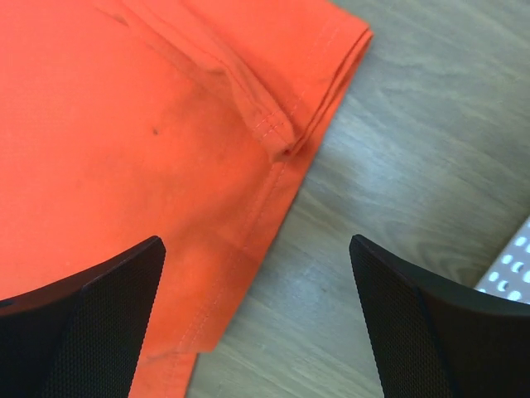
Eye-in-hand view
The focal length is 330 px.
- end effector approach offset of the fabric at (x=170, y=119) (centimeters): 7.4
- lateral correction for the fabric: left
